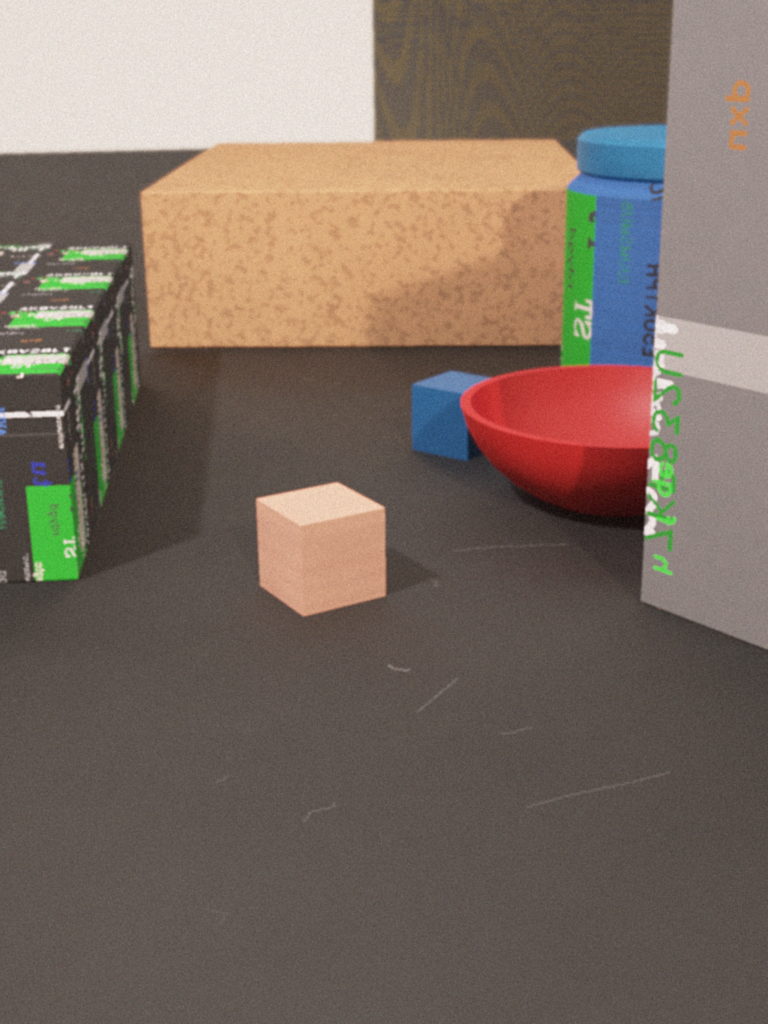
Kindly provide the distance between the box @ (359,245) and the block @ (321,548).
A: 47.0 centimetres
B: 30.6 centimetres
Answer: B
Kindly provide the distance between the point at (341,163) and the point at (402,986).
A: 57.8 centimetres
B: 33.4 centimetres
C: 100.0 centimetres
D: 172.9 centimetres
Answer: A
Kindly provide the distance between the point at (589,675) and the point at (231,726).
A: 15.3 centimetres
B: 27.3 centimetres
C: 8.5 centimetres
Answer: C
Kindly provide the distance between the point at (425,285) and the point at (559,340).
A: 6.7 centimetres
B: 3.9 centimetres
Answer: A
